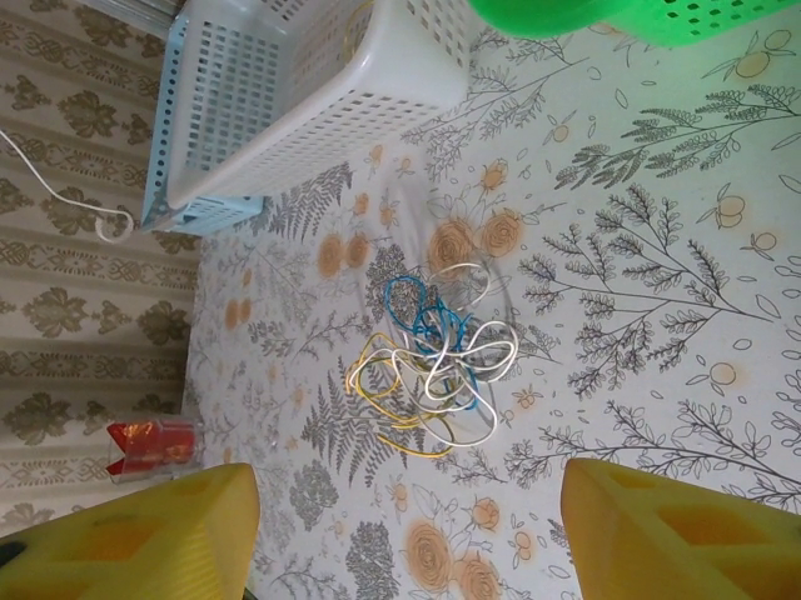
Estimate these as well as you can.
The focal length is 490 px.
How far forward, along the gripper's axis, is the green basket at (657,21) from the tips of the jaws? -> 148 mm.
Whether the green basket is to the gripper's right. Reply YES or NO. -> YES.
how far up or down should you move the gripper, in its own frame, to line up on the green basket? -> Up: 90 mm.
